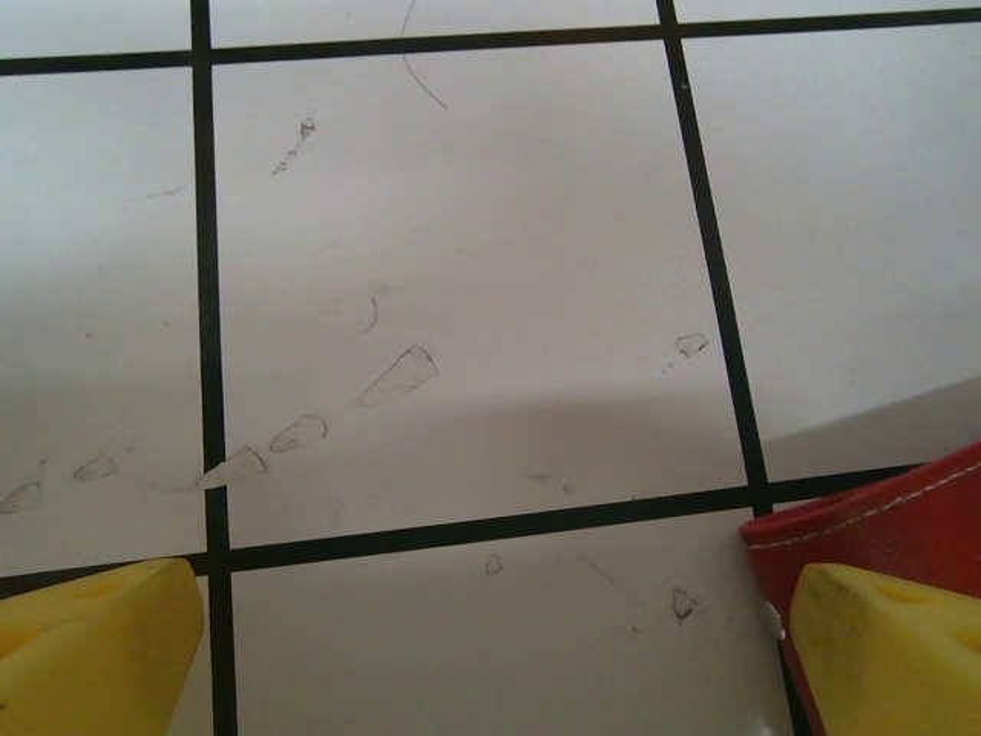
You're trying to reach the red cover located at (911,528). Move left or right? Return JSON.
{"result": "right"}
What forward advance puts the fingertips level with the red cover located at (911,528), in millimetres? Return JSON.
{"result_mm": 7}
